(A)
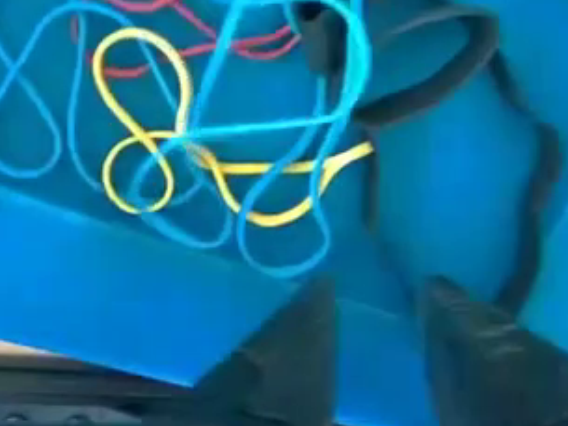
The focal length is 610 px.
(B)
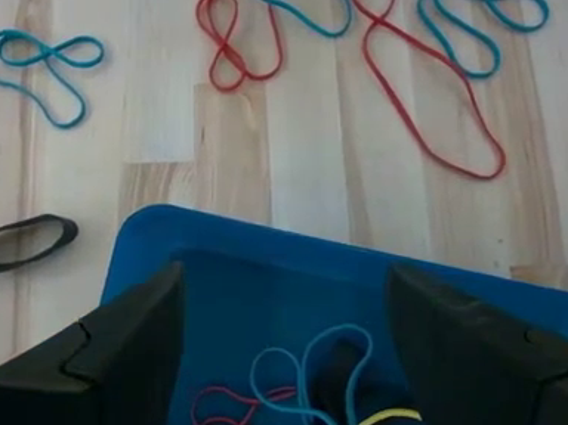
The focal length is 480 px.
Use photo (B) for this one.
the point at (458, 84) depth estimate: 0.300m.
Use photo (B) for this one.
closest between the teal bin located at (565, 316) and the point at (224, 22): The teal bin located at (565, 316).
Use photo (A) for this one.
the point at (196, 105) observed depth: 0.201m.
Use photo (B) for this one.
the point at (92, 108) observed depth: 0.273m.
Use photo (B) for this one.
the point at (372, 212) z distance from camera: 0.280m.
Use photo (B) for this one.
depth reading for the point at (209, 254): 0.264m.
